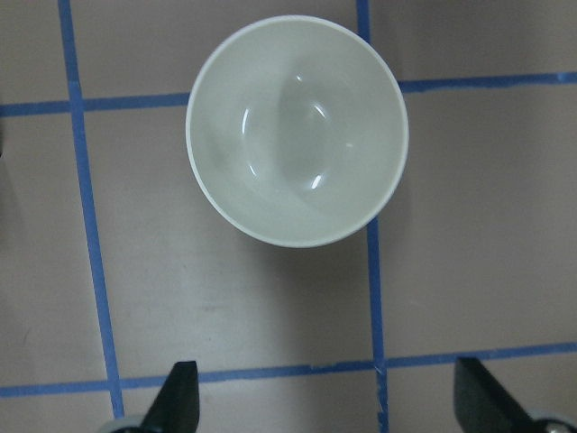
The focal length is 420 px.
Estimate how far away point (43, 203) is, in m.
0.350
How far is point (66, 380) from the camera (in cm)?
37.3
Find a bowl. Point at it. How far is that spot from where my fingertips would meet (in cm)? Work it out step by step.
Where the fingertips would meet: pixel (323, 368), depth ≈ 16.0 cm
Bowl: pixel (297, 125), depth ≈ 35.3 cm
Ahead = object depth - fingertip depth = 35.3 - 16.0 = 19.3 cm
Right of the fingertips ≈ -0.6 cm
Down from the fingertips ≈ -13.5 cm
Straight-line distance = √(ahead² + right² + down²) = √(19.3² + (-0.6)² + (-13.5)²) = 23.6 cm
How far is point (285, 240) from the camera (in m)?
0.295
